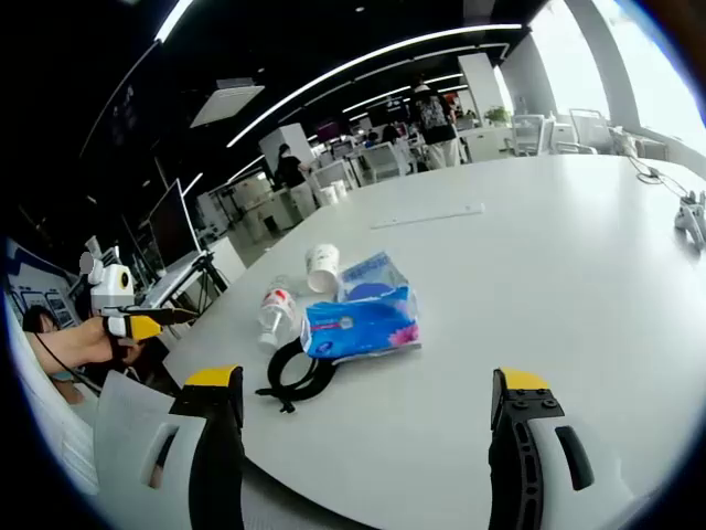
Question: To move the monitor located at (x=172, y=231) toward the middle of the image, do I slide it right or left?
Answer: right

Question: If you cut the photo vertically between the monitor and the white paper cup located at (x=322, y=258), would the white paper cup be on the right-hand piece?
Answer: yes

Question: In a camera coordinate system whose z axis points into the scene, would the monitor sit at a higher z than the blue plastic package?
Answer: yes

Question: Would the white paper cup need a longer hook than the blue plastic package to pull it in to the camera?
Answer: yes

Question: Moving your eyes upward from the bottom of the picture, which do you hit first: the monitor or the blue plastic package?
Answer: the blue plastic package

